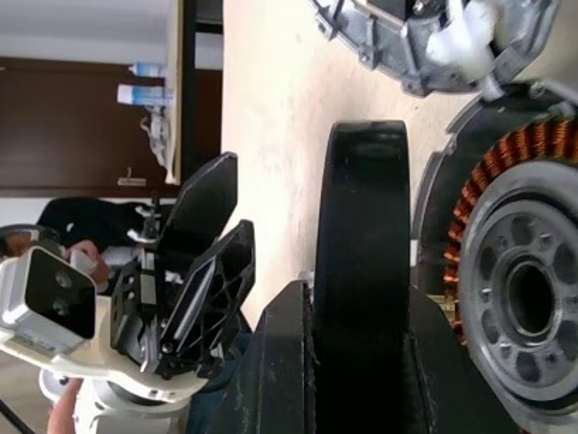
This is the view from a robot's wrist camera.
* **estimated depth of the silver hub near (533, 297):** 123 mm
